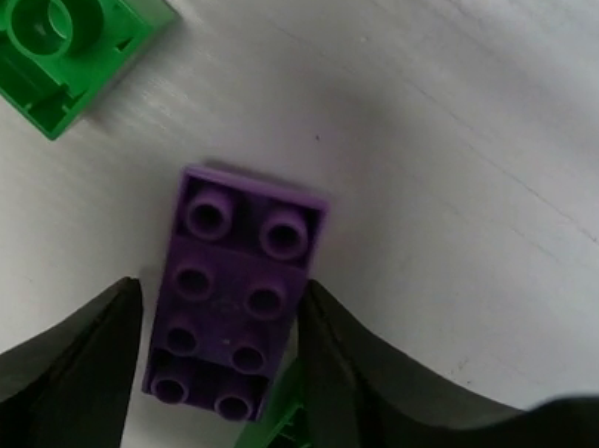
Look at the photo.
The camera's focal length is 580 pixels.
**Question:** After spinning the image a full circle, would the green lego @ (46,12) lie right or left of centre?
**Answer:** left

**Question:** If the purple brick @ (244,238) were moved slightly leftward in the frame, would it get farther from the green lego @ (46,12) in the image?
**Answer:** no

